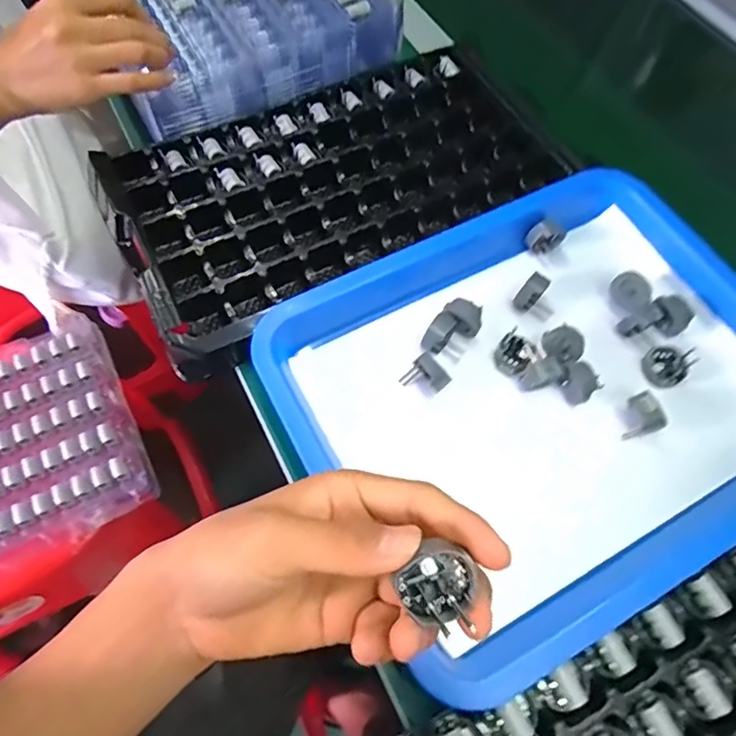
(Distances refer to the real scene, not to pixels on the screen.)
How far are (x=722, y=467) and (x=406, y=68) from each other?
411mm

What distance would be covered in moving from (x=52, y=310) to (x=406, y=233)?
52.4 centimetres

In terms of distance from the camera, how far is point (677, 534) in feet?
1.071

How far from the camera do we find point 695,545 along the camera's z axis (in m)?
0.313

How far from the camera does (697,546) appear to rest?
31.2 cm

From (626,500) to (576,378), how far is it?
0.084 m

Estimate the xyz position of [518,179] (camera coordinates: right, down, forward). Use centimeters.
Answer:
(12.4, -15.6, 44.3)

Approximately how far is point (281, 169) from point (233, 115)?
0.233ft

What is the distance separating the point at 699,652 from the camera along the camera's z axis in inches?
11.36

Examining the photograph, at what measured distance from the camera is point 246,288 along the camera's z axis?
0.391 metres

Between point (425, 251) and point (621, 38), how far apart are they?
1.120m

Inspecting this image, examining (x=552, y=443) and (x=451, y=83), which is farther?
(x=451, y=83)

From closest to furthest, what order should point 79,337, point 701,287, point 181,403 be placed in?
point 701,287 → point 79,337 → point 181,403

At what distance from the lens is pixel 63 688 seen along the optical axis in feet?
0.760

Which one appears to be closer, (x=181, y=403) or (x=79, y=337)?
(x=79, y=337)

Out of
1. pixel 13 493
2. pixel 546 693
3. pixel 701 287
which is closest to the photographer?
pixel 546 693

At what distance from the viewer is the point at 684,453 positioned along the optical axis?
360 millimetres

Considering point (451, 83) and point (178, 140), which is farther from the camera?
point (451, 83)

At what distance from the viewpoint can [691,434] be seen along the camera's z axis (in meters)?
0.365

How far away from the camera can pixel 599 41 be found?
3.798 feet

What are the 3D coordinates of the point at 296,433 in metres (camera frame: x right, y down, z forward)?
(-0.046, 0.042, 0.338)

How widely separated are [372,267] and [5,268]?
489mm

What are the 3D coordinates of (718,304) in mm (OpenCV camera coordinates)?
(258, -47, 398)
